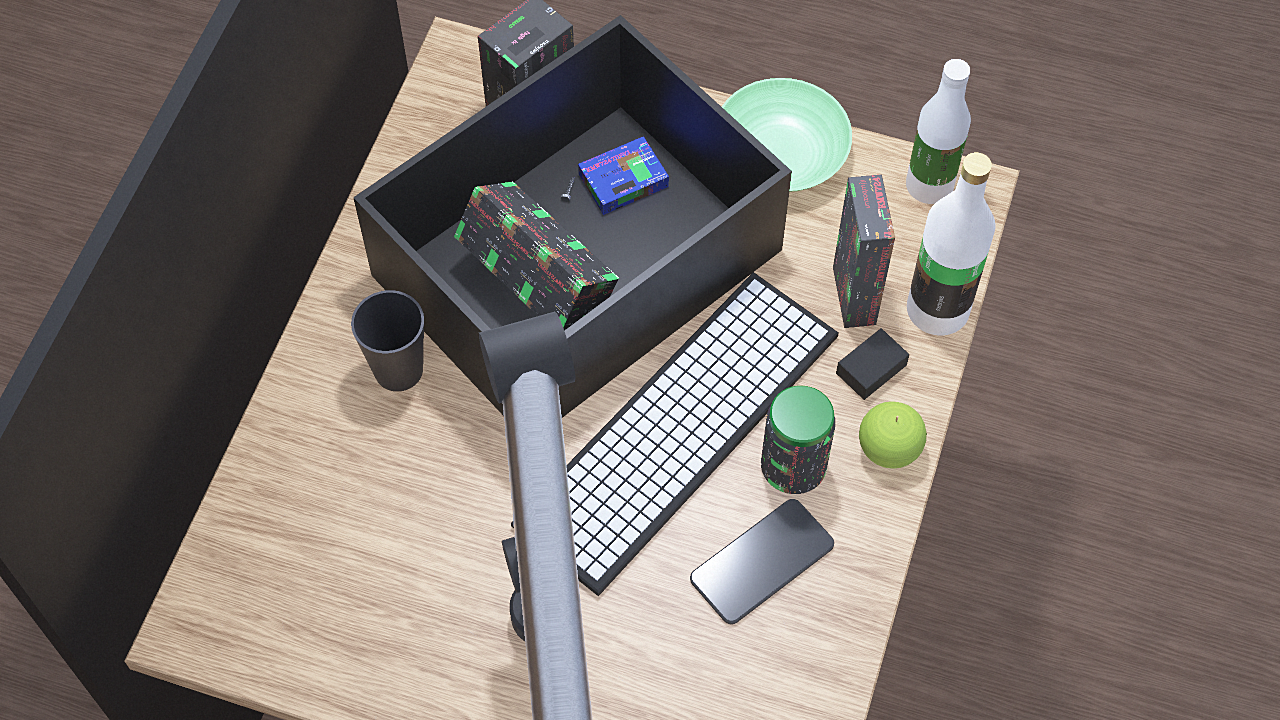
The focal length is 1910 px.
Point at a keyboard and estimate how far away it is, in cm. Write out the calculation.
Position in the image: (686, 424)
Endpoints: (638, 391), (718, 465)
Size in pixels = √((718 − 638)² + (465 − 391)²) = 109 px
Actual size ≈ 12.9 cm
Distance from the camera = focal length × actual size ÷ size in pixels = 1910 × 12.9 ÷ 109 = 226.0 cm
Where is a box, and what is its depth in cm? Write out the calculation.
Position in the image: (623, 175)
Endpoints: (588, 190), (658, 160)
Size in pixels = √((658 − 588)² + (190 − 160)²) = 76 px
Actual size ≈ 9.7 cm
Distance from the camera = focal length × actual size ÷ size in pixels = 1910 × 9.7 ÷ 76 = 243.8 cm
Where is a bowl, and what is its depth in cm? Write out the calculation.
Position in the image: (795, 126)
Endpoints: (761, 81), (835, 172)
Size in pixels = √((835 − 761)² + (172 − 81)²) = 117 px
Actual size ≈ 15.3 cm
Distance from the camera = focal length × actual size ÷ size in pixels = 1910 × 15.3 ÷ 117 = 249.8 cm
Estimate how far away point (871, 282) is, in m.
2.186
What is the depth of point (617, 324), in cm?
213.9
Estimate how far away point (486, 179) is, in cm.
232.0
